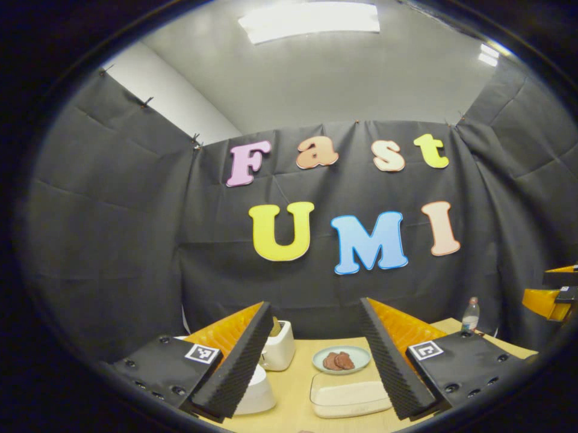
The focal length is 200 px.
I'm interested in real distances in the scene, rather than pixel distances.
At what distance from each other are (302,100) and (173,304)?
2.81m

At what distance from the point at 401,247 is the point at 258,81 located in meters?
2.58

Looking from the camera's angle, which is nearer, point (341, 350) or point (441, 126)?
point (341, 350)

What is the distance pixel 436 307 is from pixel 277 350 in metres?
0.75

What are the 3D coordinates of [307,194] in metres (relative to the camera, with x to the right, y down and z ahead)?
(0.093, -0.124, 0.946)

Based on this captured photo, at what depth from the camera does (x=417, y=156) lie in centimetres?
84.7

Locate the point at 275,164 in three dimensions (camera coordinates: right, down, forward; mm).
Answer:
(-82, -335, 1057)

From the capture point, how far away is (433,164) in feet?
2.65

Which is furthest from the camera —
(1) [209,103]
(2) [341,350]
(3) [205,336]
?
(1) [209,103]

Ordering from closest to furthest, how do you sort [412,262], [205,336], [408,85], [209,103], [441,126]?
[205,336]
[412,262]
[441,126]
[408,85]
[209,103]

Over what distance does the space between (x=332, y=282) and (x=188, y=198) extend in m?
1.05

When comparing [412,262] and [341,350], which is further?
[412,262]

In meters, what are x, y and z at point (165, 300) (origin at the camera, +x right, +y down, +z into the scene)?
(-0.741, 0.541, 0.847)

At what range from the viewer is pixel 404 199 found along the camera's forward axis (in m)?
0.81

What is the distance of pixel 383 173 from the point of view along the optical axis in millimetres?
872

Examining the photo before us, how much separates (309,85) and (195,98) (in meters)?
1.49

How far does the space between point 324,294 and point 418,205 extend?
661 mm

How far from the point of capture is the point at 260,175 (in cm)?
106.0

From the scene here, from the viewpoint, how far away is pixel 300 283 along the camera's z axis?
0.83 metres

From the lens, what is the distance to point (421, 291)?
2.163 feet

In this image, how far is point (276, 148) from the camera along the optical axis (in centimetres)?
109.5

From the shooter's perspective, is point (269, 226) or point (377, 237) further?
point (269, 226)

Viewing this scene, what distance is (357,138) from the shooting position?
0.98 metres
